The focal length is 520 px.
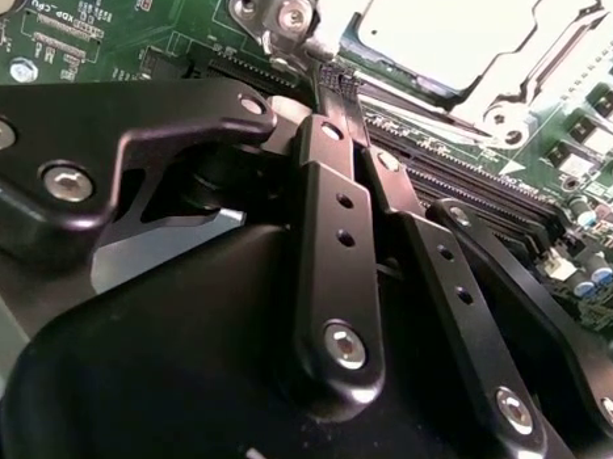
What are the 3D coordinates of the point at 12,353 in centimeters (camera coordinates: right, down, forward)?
(-3.9, 1.6, 6.7)

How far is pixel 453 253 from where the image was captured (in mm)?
107

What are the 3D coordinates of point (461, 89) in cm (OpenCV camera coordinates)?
(4.5, -4.1, 15.1)

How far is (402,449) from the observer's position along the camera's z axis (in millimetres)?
73

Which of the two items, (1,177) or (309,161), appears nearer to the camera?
(1,177)

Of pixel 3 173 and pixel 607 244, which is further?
pixel 607 244

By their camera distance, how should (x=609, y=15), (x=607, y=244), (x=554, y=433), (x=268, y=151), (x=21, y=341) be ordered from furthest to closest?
(x=607, y=244)
(x=609, y=15)
(x=268, y=151)
(x=554, y=433)
(x=21, y=341)

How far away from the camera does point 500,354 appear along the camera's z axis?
0.285 feet

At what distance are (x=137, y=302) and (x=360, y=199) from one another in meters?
0.050

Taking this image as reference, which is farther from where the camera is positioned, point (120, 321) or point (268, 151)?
point (268, 151)

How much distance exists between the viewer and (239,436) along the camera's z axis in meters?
0.063

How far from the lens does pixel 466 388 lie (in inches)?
3.08

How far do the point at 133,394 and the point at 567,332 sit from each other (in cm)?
8.7

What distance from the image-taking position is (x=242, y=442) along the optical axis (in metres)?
0.063

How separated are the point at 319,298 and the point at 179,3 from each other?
10.2cm

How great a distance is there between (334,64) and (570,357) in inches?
3.78

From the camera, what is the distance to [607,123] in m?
0.165

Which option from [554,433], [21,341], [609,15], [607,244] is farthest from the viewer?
[607,244]

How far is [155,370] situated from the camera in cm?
6.4

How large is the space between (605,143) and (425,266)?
103 millimetres

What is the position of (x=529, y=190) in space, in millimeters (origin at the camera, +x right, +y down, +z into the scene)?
(78, -14, 185)

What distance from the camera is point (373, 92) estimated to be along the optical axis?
6.14 inches

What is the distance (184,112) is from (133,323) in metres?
0.049
